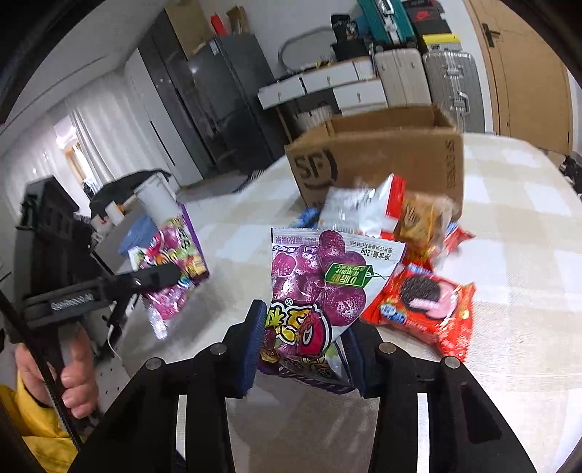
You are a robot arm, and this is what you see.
shallower of the spot at column 128, row 340 and the spot at column 490, row 277: the spot at column 490, row 277
the spot at column 350, row 107 distance from viewpoint: 148.4 centimetres
the brown cardboard box depth value: 22.8 centimetres
